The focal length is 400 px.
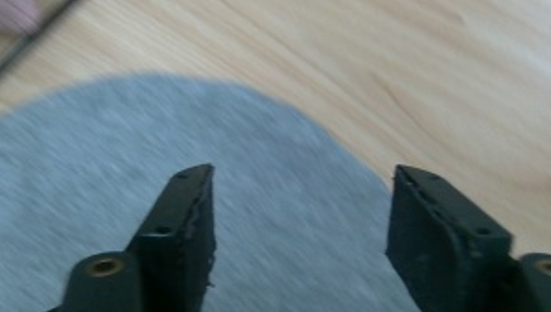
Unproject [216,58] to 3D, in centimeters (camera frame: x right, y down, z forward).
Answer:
(-2.8, -4.6, 19.1)

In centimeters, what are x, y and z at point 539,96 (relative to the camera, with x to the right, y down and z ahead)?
(13.1, -2.9, 20.1)

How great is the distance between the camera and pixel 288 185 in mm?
168

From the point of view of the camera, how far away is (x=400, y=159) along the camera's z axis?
7.19 inches

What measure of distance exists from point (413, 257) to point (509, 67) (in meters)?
0.163

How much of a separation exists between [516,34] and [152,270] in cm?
22.3

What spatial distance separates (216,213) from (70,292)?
0.335 feet

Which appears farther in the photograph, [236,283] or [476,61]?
[476,61]

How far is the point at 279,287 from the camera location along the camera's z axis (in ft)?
0.507

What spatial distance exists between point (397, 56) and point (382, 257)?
10.0 centimetres

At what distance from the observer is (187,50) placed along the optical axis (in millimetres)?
191

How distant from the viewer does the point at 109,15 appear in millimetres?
193

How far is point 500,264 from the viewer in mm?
69

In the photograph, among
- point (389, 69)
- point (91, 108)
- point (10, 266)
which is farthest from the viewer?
point (389, 69)

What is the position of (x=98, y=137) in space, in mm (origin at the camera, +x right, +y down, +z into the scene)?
(-74, -8, 167)

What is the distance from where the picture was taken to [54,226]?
154mm

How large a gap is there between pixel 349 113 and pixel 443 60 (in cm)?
5.9

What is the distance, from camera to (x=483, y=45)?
20.9cm

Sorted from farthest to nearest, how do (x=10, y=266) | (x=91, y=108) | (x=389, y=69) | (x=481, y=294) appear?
1. (x=389, y=69)
2. (x=91, y=108)
3. (x=10, y=266)
4. (x=481, y=294)

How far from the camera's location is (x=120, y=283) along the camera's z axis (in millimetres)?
63

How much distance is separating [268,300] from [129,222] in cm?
6.3

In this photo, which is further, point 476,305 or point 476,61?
point 476,61

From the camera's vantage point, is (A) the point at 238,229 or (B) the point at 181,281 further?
(A) the point at 238,229
